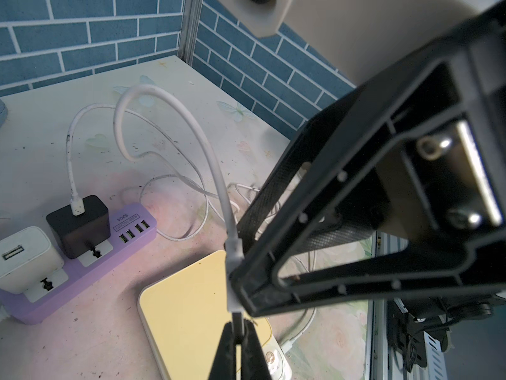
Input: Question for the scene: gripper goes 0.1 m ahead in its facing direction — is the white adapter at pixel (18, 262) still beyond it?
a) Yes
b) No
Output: b
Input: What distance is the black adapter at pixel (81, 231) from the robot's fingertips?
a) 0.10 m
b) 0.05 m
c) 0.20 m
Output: c
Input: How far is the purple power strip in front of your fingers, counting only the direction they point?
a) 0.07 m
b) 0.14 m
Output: a
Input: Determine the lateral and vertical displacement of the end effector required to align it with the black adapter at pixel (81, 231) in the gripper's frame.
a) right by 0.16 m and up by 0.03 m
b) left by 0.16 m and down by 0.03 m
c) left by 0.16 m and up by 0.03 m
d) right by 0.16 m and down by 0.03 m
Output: b
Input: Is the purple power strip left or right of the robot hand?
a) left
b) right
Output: a
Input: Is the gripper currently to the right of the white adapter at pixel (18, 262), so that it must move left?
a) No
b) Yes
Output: b
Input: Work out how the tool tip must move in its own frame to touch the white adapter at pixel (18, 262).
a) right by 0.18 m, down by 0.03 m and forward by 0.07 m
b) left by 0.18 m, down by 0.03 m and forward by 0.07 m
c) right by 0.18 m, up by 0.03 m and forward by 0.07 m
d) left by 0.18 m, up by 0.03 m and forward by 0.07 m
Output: b
